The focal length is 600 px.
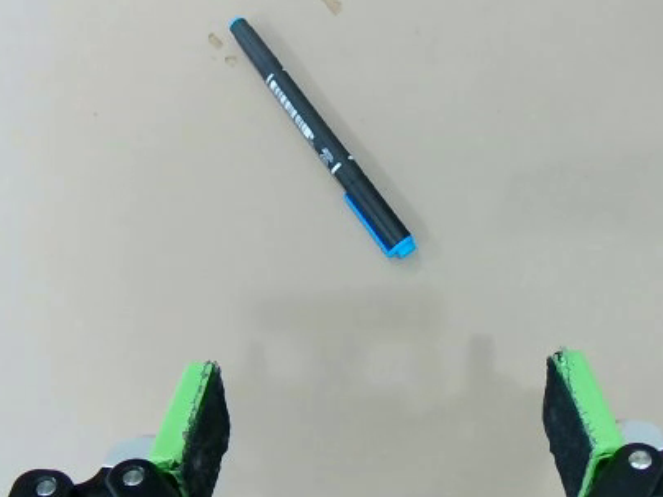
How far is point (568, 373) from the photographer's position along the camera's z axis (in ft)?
0.407

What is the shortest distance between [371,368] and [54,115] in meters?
0.198

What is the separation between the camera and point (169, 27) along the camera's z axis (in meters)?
0.268

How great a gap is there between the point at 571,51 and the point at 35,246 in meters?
0.267

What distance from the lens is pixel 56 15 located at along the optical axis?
0.282 metres

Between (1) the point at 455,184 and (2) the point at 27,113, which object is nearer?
(1) the point at 455,184

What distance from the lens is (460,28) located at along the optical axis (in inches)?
9.51

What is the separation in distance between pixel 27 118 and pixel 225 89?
114 millimetres

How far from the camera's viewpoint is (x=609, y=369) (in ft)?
0.716

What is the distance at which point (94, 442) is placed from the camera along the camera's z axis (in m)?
0.257

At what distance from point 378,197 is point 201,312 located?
0.090 m

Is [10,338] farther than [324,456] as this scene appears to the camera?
Yes

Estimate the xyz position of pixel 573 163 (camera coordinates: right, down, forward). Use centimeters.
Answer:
(9.9, -3.4, 22.7)

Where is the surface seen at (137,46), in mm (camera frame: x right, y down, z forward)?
(-97, -97, 270)

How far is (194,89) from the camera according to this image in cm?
26.2

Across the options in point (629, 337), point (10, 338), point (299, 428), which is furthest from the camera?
point (10, 338)

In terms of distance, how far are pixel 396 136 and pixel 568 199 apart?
7.6 centimetres

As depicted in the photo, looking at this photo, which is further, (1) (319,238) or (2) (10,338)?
(2) (10,338)

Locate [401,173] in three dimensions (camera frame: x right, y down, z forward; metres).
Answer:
(0.028, -0.031, 0.241)

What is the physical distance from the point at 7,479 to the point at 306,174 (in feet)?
0.731

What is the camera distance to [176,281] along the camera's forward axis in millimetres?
255

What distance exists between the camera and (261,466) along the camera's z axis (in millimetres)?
242

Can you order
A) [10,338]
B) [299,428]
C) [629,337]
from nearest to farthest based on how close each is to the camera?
1. [629,337]
2. [299,428]
3. [10,338]
